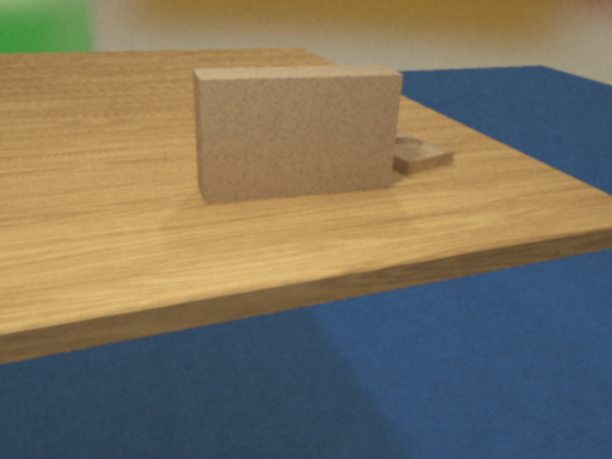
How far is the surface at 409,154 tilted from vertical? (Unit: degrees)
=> 89
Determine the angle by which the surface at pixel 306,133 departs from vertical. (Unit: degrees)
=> 0
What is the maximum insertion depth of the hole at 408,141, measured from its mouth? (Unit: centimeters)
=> 0.9
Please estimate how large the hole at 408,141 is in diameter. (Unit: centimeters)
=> 4.3
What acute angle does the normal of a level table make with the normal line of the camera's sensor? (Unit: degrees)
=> 63
